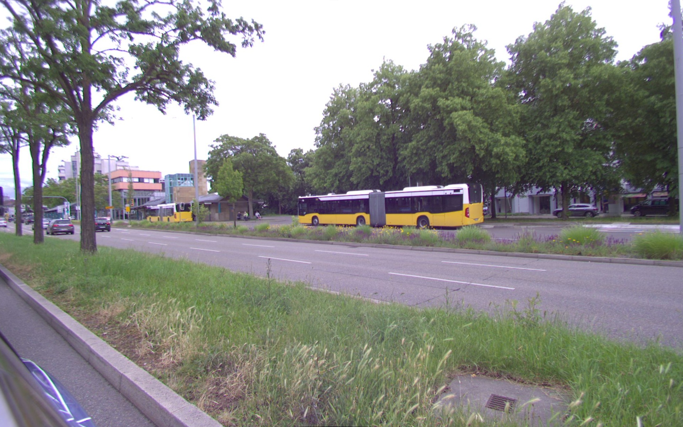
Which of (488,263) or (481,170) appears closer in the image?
(488,263)

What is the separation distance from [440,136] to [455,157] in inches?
115

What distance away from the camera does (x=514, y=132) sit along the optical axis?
2637cm

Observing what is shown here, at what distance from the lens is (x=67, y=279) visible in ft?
24.1

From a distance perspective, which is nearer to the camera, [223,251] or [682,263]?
[682,263]

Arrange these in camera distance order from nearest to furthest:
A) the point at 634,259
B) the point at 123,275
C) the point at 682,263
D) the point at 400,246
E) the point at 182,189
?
the point at 123,275, the point at 682,263, the point at 634,259, the point at 400,246, the point at 182,189

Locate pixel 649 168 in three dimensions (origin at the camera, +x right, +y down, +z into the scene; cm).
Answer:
(2488, -340, 2816)

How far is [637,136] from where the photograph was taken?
1017 inches

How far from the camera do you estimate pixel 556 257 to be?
1173 cm

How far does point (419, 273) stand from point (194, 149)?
30.8 m

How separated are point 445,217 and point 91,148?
2014 centimetres

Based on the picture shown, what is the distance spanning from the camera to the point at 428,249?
15020mm

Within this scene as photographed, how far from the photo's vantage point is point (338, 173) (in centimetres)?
3708

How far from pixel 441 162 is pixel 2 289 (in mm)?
25492

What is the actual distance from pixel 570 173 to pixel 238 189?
82.1 ft

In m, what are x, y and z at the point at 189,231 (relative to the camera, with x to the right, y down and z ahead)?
(-13.51, 1.72, 32.58)

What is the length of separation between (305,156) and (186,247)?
6152 cm

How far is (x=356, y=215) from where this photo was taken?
30.0 meters

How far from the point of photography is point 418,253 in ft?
47.9

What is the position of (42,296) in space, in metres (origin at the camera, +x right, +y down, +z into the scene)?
(-5.27, 1.47, 6.37)

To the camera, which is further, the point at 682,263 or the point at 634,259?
the point at 634,259

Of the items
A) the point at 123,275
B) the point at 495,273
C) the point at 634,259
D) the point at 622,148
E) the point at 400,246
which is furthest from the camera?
the point at 622,148

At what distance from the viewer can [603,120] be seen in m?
25.9
